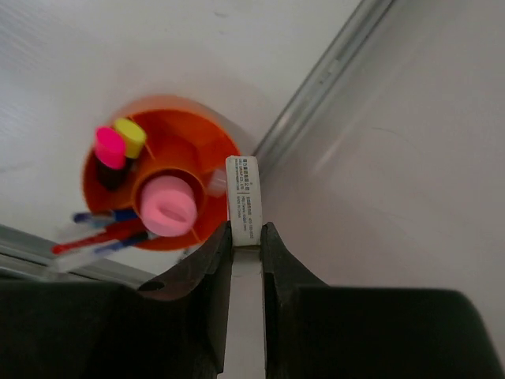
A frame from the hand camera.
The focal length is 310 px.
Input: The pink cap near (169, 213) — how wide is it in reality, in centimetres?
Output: 4.2 centimetres
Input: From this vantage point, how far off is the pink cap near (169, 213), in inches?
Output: 9.2 inches
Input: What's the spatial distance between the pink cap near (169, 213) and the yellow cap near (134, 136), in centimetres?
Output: 7.1 centimetres
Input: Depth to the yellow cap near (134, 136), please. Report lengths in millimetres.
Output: 250 millimetres
